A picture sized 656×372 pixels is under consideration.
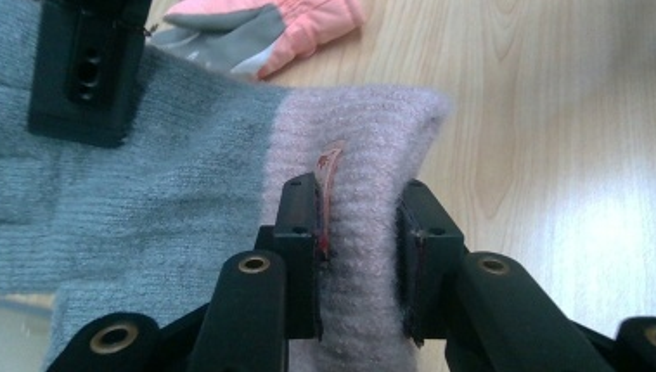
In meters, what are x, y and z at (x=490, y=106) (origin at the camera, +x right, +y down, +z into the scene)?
(0.117, -0.057, 0.275)

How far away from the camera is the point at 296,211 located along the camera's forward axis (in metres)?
0.086

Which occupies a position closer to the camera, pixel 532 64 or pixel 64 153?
pixel 64 153

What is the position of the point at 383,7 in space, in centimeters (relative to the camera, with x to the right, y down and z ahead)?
(5.0, -16.2, 34.5)

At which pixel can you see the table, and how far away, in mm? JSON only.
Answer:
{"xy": [608, 220], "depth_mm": 223}

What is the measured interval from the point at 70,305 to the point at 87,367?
0.294 feet

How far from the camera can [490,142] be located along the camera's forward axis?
26.3 cm

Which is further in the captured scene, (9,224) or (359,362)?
(9,224)

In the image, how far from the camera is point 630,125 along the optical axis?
0.796 ft

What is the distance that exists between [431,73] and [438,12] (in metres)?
0.064

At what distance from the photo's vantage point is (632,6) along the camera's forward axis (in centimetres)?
27.8

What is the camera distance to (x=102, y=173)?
0.405ft

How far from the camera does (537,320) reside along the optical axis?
0.190 ft

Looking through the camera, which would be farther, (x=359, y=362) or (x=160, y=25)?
(x=160, y=25)

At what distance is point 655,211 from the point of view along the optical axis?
0.219 m

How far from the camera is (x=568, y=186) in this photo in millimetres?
237

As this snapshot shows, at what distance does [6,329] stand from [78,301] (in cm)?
19.3
